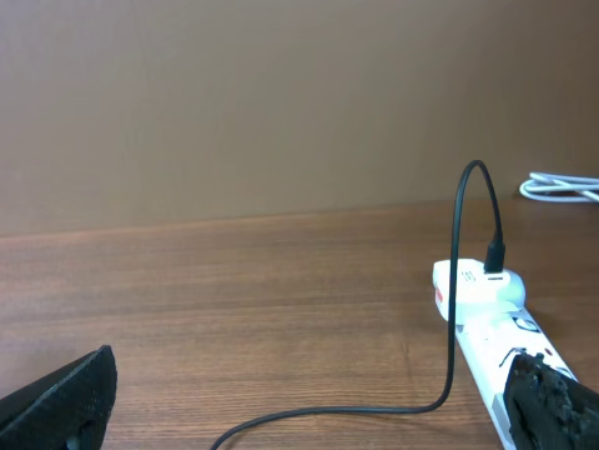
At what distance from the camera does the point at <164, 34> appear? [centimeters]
52.8

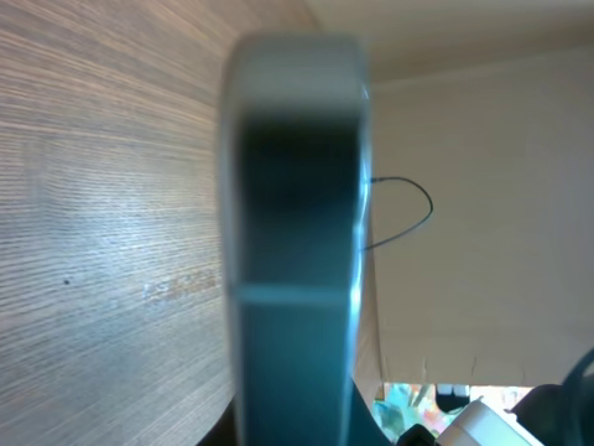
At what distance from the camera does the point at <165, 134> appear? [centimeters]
29.7

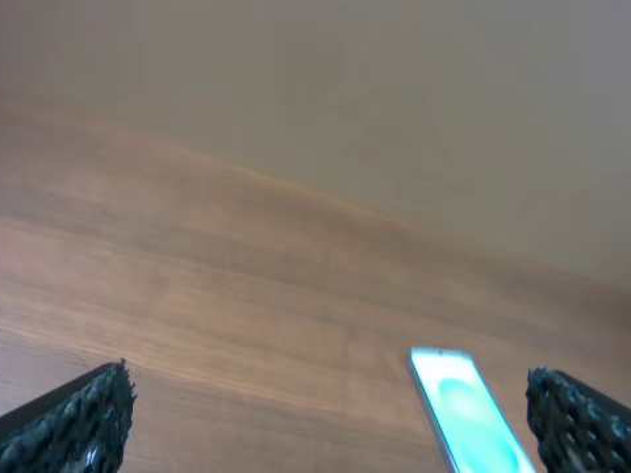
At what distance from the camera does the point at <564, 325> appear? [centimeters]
53.1

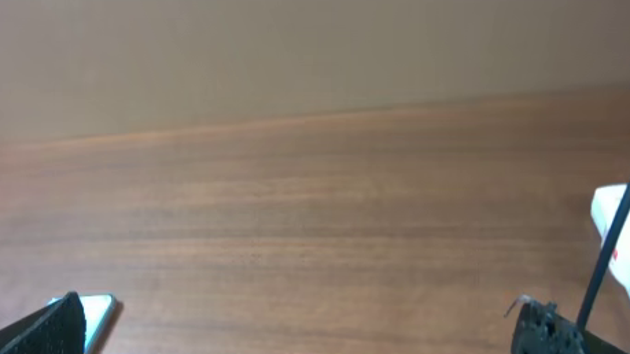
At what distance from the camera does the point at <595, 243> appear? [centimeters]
34.3

